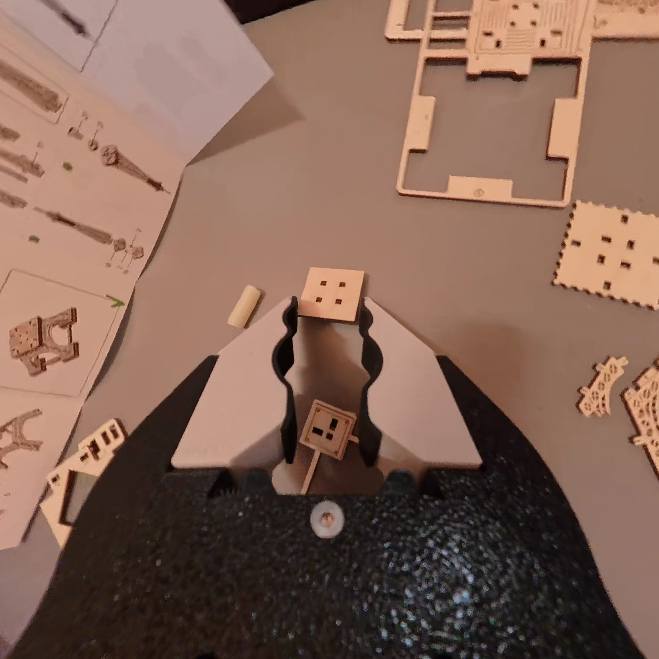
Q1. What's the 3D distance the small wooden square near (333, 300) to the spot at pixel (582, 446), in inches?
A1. 6 in

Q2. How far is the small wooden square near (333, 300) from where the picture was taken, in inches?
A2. 6 in

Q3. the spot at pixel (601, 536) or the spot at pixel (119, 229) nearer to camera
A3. The spot at pixel (601, 536)

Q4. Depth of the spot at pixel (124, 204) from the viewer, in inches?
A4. 7 in

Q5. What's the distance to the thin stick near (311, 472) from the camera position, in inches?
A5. 6 in

